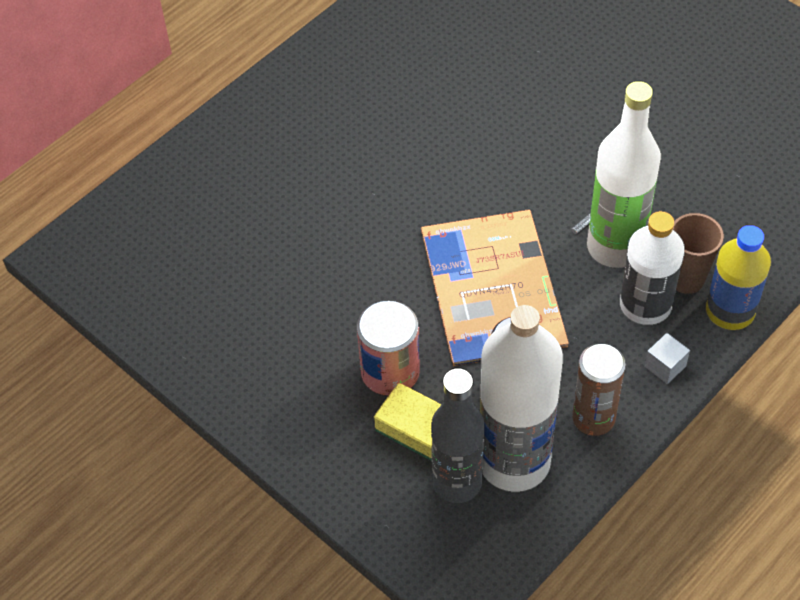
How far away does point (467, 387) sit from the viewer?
1614 millimetres

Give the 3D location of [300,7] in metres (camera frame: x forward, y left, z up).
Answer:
(3.192, 0.212, 0.622)

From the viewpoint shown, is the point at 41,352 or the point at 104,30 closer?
the point at 41,352

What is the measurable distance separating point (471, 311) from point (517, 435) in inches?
11.35

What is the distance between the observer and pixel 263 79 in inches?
86.11

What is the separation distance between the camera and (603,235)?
76.20 inches

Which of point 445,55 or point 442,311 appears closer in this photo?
point 442,311

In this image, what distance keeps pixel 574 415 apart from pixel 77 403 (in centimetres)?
113.6

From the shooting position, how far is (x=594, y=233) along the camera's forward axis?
1952 millimetres

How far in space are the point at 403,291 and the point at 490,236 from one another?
0.142 meters

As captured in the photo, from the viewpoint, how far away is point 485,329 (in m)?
1.920

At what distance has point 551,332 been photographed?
191.5 cm

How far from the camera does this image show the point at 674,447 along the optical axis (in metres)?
2.571

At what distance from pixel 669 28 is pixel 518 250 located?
0.476 meters

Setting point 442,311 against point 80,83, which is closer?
point 442,311

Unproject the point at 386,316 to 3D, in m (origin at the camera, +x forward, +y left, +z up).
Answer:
(1.814, 0.016, -0.020)

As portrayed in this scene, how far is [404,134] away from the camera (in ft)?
6.957

